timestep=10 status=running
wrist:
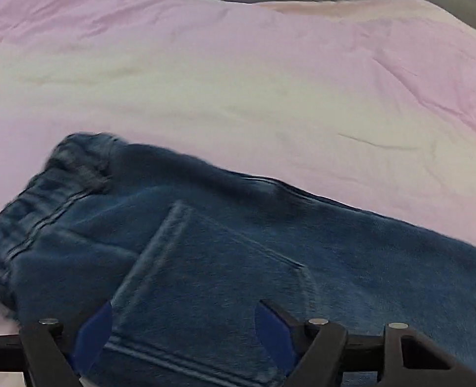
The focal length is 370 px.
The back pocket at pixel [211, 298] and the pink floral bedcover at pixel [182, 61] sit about 41.3 cm from each other.
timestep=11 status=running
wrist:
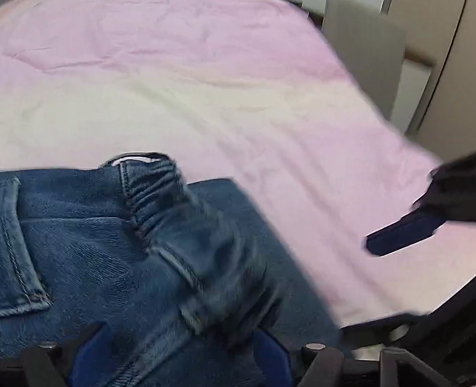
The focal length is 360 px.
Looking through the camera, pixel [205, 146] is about 43.0 cm away.
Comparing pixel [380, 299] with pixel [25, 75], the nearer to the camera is pixel [380, 299].
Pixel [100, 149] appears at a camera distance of 37.4 cm.
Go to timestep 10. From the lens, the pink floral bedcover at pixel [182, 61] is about 53.1 cm away.
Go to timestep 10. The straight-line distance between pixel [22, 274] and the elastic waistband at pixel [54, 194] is 7.5 cm.
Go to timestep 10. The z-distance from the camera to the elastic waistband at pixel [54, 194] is 25.8 cm.
